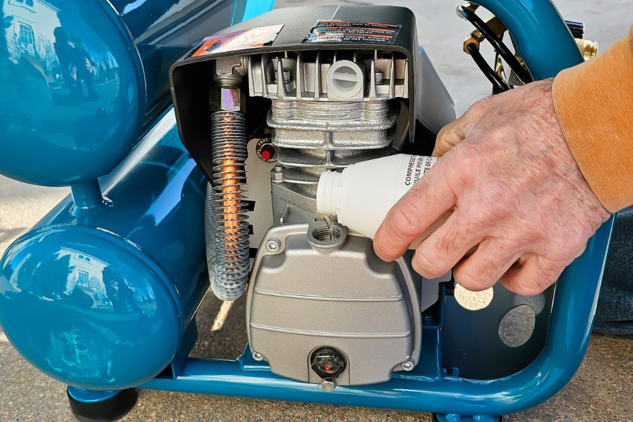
To grasp the metal spring hose at (228, 207), what opening width is needed? I need it in cm. Roughly is fine. Answer: 3 cm
Longest side of the metal spring hose at (228, 207) — how long? I need it in cm. Roughly is fine. Answer: 13 cm
Using depth, how far is the metal spring hose at (228, 207) from the crankcase cover at (332, 306)? I need it in cm. Roughly is fine. Answer: 10 cm
In this image, is the crankcase cover at (332, 306) narrower than 20 cm? (yes/no) Answer: yes
